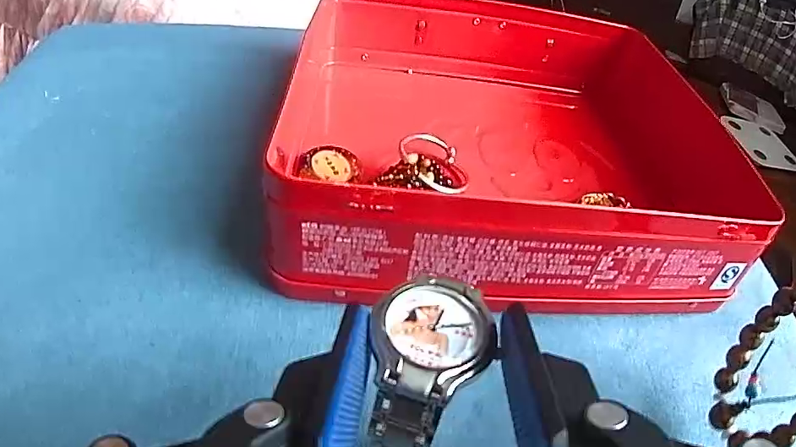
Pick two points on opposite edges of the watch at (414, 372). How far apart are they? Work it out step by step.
Real size ~ 2.1 cm
Edge pixels: (376, 372), (477, 374)
Size in pixels = sqrt((477 - 376)**2 + (374 - 372)**2) = 101 px
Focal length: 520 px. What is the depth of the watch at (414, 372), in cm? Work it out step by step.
Distance from the camera = focal length * real size / size in pixels = 520 * 2.1 / 101 = 10.8 cm
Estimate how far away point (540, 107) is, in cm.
38.6
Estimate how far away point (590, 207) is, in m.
0.194
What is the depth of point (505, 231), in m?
0.198
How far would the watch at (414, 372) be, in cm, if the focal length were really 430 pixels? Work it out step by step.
Distance from the camera = focal length * real size / size in pixels = 430 * 2.1 / 101 = 8.9 cm
